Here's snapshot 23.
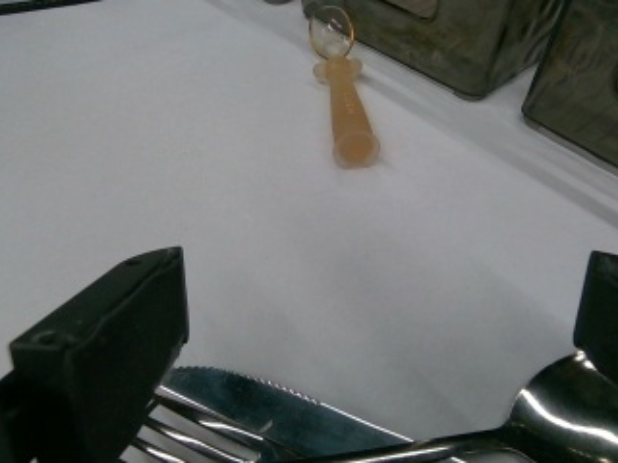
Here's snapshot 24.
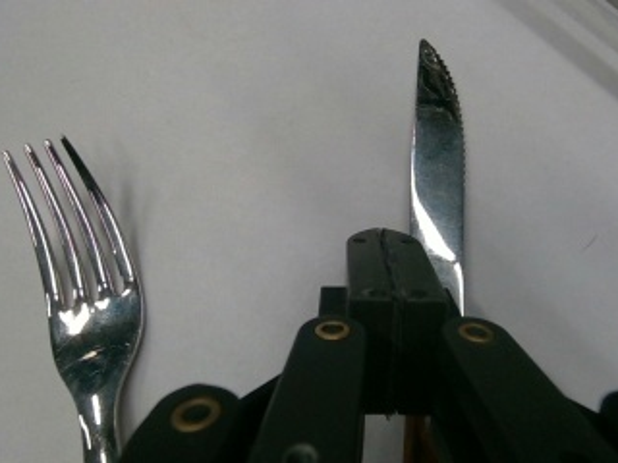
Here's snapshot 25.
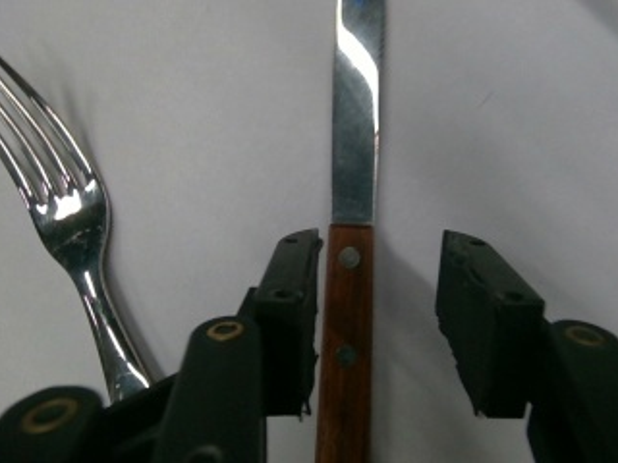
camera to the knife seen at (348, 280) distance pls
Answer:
4.8 in
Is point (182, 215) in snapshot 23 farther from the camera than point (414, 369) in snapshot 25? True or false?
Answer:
True
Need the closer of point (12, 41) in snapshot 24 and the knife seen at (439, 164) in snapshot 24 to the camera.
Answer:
The knife seen at (439, 164) in snapshot 24
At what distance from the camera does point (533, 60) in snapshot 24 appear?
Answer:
5.2 in
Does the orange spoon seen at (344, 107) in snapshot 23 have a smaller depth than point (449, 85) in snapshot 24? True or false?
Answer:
False
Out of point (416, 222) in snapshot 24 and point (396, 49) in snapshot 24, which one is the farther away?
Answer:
Point (396, 49) in snapshot 24
